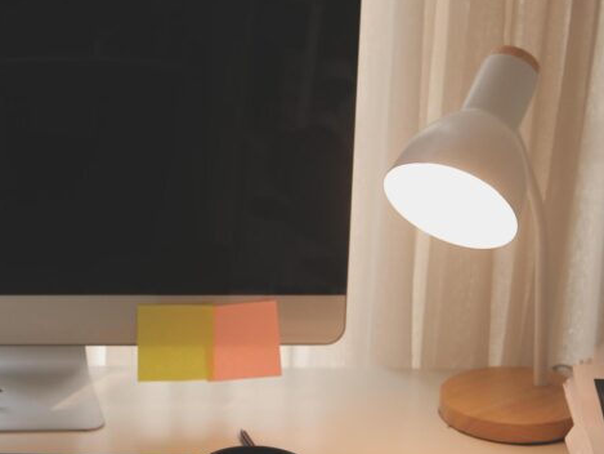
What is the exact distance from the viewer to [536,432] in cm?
116

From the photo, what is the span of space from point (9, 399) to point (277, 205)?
353mm

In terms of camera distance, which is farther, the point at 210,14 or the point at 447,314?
the point at 447,314

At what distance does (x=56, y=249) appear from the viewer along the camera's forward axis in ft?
3.58

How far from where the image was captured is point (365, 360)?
4.76 feet

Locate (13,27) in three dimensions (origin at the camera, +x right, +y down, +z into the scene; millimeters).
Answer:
(-277, -191, 1044)

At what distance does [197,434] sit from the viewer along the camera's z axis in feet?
3.73

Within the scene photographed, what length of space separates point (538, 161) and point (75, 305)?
0.64m

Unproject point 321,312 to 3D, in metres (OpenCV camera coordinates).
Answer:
(0.02, 0.09, 1.15)

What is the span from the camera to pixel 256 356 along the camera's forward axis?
1121 millimetres

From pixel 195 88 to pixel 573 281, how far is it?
0.64 m

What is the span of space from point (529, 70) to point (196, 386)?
1.69 ft

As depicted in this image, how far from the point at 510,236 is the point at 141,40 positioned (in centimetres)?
42

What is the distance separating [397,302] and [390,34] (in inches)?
13.3

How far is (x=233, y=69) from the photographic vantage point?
3.57ft

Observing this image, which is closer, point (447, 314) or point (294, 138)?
point (294, 138)

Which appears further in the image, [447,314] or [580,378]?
[447,314]

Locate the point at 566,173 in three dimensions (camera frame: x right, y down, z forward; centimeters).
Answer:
(33, -7, 141)

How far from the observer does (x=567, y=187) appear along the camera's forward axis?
1415mm

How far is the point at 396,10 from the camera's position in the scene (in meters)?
1.35

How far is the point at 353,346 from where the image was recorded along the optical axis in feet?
4.76
